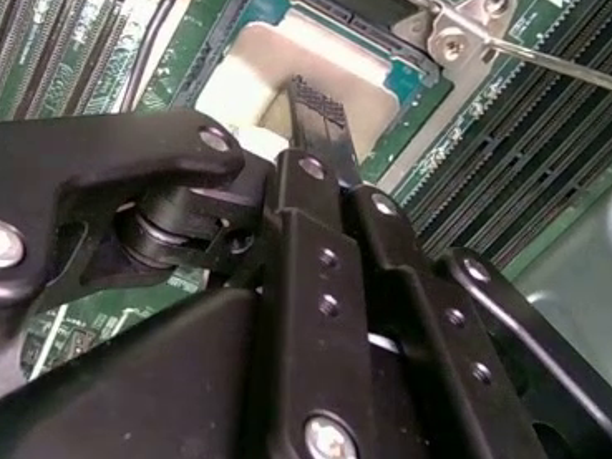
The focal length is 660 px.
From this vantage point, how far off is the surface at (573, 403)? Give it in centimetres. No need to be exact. 11cm.
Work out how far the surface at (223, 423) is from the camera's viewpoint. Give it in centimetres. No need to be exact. 7cm.
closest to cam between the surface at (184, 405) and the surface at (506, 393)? The surface at (184, 405).
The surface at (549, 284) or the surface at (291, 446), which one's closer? The surface at (291, 446).
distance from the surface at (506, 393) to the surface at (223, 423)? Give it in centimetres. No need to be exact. 4cm.
